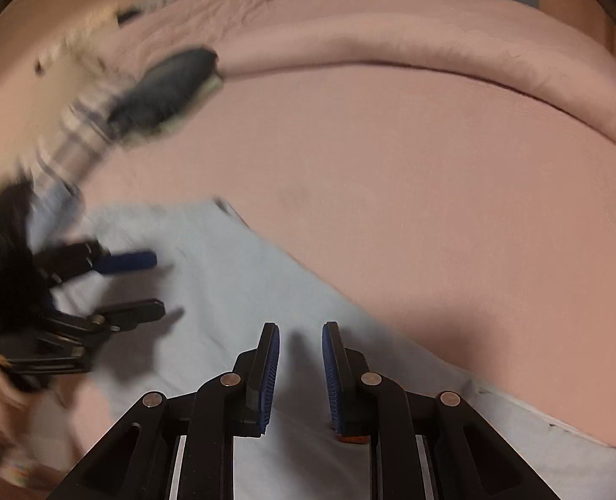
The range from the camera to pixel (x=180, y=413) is 6.3 centimetres.
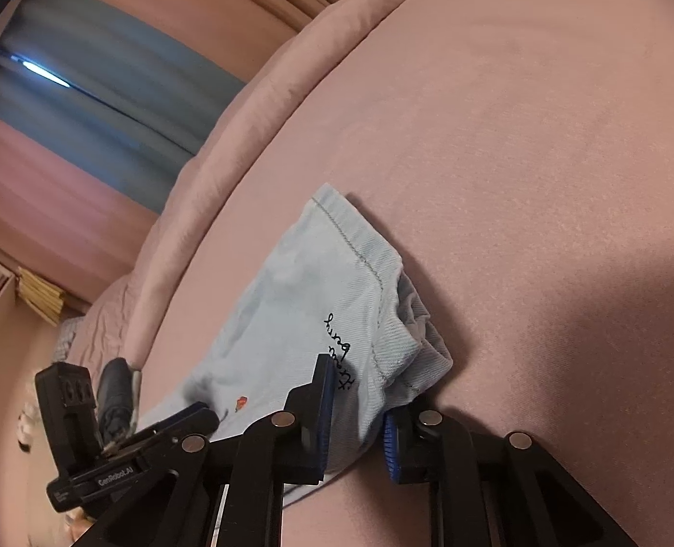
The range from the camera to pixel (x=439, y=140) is 15.0 centimetres.
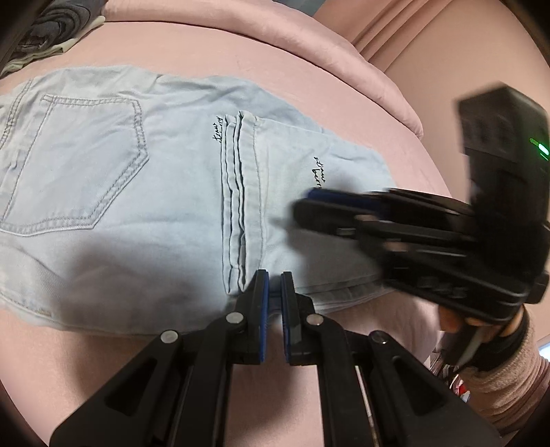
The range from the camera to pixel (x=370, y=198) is 11.8 centimetres.
